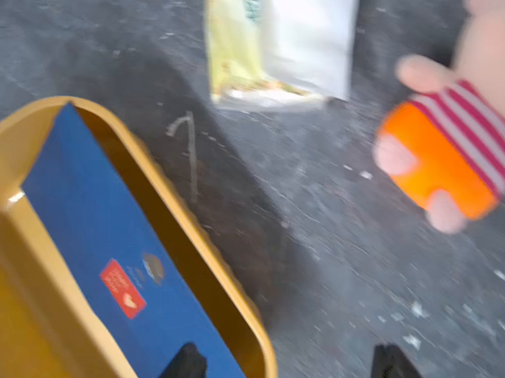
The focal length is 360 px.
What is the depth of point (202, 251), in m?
0.230
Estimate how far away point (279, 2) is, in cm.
25.8
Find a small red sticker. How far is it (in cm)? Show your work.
Location: (124, 289)
Opposite edges: (106, 266), (138, 312)
Apparent size = √((138 − 106)² + (312 − 266)²) = 56 px
True size ≈ 3.8 cm
Distance = focal length × true size ÷ apparent size = 360 × 3.8 ÷ 56 = 24.4 cm
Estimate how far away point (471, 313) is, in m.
0.298
